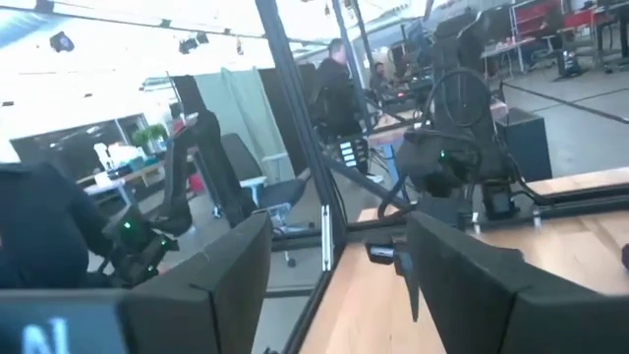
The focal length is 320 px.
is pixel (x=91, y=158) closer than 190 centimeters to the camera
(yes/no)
No.
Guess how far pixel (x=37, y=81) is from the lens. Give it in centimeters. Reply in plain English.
Seen from the camera, pixel (x=37, y=81) lies at a depth of 326.8 centimeters.
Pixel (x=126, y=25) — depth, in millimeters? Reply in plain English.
Measured from the camera, pixel (x=126, y=25) is 3592 millimeters away.
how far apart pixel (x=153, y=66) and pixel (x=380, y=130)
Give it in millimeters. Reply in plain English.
The distance from pixel (x=153, y=66) to pixel (x=380, y=130) is 3064 millimeters.
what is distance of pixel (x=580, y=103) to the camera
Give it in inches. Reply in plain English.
Pixel (x=580, y=103) is at a depth of 147.1 inches.
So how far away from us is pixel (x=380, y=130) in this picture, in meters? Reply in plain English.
From where the picture was taken, pixel (x=380, y=130) is about 2.098 meters away.
